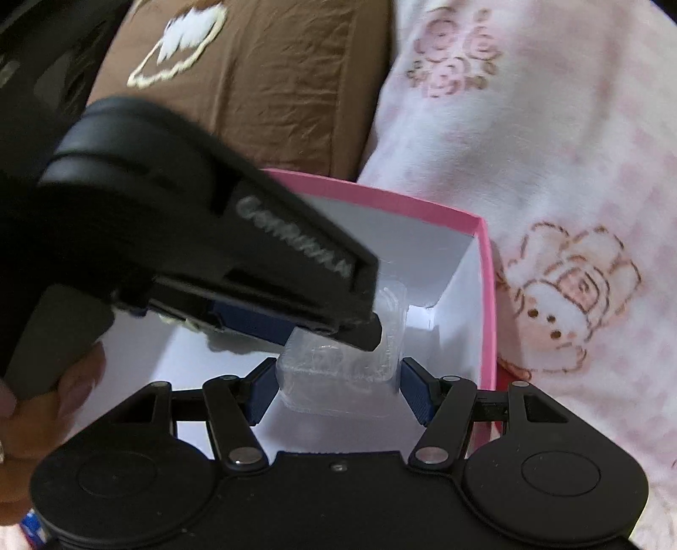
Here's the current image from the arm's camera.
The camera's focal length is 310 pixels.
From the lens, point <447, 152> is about 6.7in away.
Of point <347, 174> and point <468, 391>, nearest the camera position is point <468, 391>.
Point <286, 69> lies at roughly 7.2in from the camera.
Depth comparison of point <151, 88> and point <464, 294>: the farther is point <151, 88>.
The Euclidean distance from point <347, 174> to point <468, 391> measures 8.2in.
